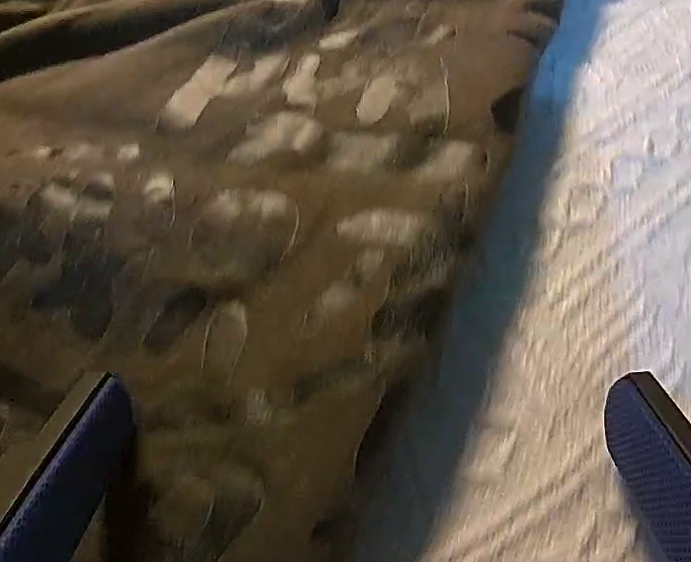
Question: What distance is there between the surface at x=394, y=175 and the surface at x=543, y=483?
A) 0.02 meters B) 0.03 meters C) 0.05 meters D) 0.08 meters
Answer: D) 0.08 meters

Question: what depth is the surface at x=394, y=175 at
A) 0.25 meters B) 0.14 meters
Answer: B) 0.14 meters

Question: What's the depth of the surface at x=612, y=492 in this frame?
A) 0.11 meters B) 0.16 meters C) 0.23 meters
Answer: A) 0.11 meters

